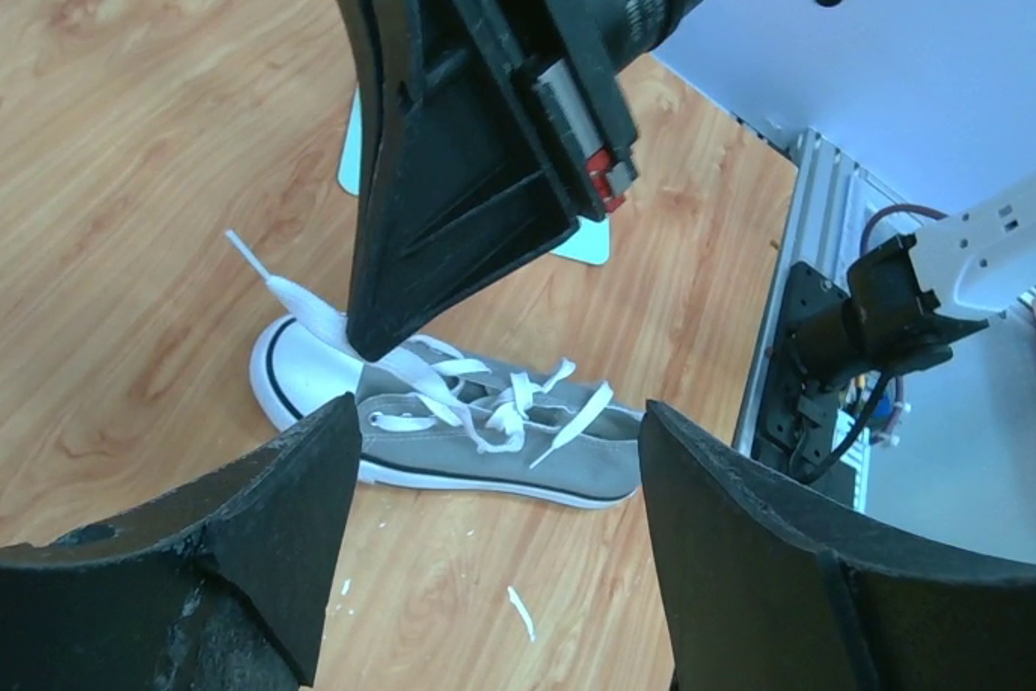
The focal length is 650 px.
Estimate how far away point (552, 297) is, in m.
0.49
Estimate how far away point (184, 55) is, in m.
0.45
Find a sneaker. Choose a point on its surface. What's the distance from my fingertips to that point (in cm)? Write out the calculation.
Where the fingertips would meet: pixel (498, 411), depth ≈ 14.9 cm
Sneaker: pixel (486, 426), depth ≈ 36.1 cm
Ahead = object depth − fingertip depth = 36.1 − 14.9 = 21.2 cm
Right of the fingertips ≈ -0.9 cm
Down from the fingertips ≈ 3.3 cm
Straight-line distance = √(ahead² + right² + down²) = √(21.2² + (-0.9)² + 3.3²) = 21.5 cm
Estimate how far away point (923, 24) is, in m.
0.62
